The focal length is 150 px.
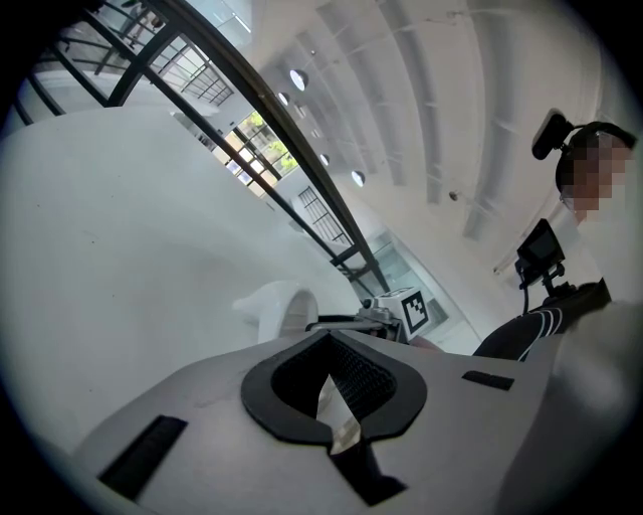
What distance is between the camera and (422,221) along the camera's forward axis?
14.298ft

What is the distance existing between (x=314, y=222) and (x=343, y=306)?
20.412ft

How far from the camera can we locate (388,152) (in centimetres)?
425.4

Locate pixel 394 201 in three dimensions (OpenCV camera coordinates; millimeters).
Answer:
(2479, -2007, 5063)

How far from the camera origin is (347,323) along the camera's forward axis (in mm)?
197

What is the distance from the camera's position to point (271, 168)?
5.991 meters

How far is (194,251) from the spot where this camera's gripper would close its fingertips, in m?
0.205

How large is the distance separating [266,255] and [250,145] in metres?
7.582

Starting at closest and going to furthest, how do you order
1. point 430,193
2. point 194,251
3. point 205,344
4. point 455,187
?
point 205,344, point 194,251, point 455,187, point 430,193

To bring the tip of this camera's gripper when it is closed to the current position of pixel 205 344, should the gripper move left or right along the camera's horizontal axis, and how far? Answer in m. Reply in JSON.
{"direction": "left", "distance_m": 0.131}

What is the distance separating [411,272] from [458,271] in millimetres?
1901

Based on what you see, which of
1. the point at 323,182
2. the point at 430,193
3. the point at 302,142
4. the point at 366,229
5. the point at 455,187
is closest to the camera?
the point at 302,142

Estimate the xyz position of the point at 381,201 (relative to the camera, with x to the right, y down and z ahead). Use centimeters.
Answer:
(208.3, -208.5, 535.1)

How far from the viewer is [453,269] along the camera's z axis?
344.8 centimetres

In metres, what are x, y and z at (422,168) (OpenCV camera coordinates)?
(2.800, -2.572, 3.609)

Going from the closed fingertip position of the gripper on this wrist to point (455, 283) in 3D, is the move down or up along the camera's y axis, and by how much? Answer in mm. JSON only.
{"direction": "down", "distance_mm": 645}

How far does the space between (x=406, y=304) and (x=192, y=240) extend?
0.321 m

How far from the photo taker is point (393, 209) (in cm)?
501.8

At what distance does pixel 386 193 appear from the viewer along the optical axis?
5295 mm

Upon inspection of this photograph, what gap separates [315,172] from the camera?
2.105 ft

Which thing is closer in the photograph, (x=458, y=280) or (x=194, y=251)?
(x=194, y=251)

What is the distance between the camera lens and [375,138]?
4169mm

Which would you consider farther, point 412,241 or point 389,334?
point 412,241

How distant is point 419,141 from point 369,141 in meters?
2.015

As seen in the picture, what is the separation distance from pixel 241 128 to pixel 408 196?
7.304 meters

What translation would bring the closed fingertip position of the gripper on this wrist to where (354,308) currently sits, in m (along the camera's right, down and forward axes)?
(0.148, 0.232, 0.700)

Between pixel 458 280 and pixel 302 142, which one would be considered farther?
pixel 458 280
